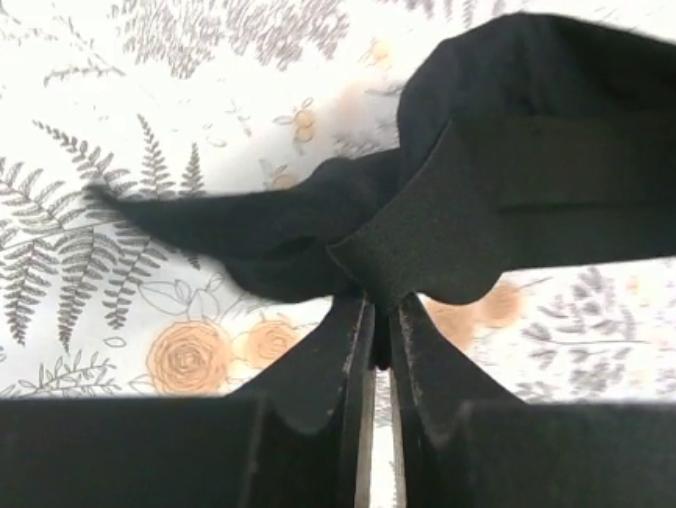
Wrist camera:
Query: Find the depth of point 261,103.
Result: Close to 31.2 centimeters.
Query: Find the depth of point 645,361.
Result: Close to 43.3 centimeters.
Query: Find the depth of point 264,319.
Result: Close to 32.1 centimeters.
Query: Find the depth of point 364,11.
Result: Close to 33.0 centimeters.
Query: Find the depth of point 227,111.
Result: Close to 30.6 centimeters.
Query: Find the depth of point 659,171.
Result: Close to 21.5 centimeters.
